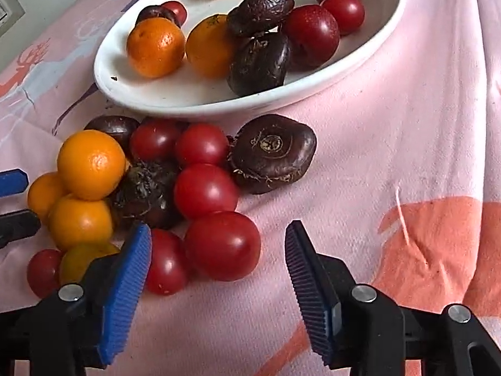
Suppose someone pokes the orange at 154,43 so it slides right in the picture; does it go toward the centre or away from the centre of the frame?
Toward the centre.
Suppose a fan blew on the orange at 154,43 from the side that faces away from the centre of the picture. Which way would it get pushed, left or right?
Right.
